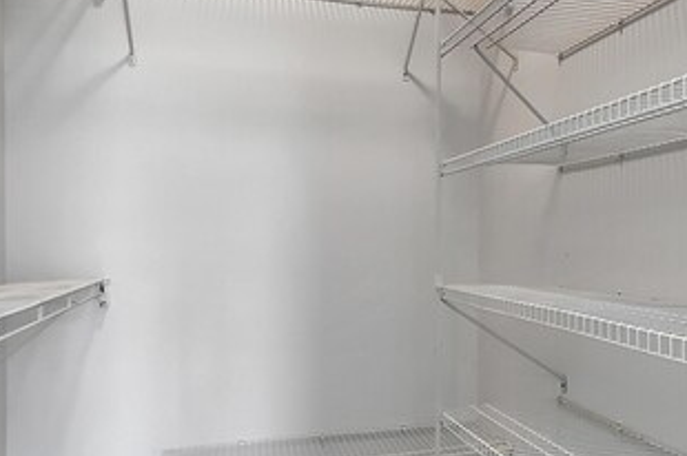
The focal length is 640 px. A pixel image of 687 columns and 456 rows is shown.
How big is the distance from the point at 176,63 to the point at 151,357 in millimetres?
859

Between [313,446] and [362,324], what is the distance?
39cm

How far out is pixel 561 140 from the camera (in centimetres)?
113

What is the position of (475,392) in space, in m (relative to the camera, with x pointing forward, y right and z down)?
(2.16, 0.46, 0.56)

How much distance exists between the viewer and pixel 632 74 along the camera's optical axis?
4.67ft

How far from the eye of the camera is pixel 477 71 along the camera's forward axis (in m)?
2.11

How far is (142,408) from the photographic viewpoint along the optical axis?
1936 millimetres

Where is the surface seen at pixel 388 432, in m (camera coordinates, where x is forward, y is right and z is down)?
(2.06, 0.16, 0.65)

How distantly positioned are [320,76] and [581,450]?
129 cm

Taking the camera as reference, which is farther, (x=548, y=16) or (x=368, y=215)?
(x=368, y=215)

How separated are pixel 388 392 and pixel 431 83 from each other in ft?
3.32

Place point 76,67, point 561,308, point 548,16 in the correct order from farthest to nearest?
point 76,67, point 548,16, point 561,308

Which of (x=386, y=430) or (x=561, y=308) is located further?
(x=386, y=430)

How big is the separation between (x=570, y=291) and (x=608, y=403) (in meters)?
0.30

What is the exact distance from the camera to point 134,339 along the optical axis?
1.93m

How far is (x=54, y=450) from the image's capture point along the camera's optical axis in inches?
74.9

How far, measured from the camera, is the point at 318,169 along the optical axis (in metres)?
2.01

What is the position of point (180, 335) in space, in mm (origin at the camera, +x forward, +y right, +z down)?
(1950, -462, 311)

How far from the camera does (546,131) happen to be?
122 cm

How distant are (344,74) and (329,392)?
1.00 m

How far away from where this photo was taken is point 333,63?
6.60 ft

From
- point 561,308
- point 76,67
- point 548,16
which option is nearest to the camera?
point 561,308

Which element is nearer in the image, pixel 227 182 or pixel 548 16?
pixel 548 16
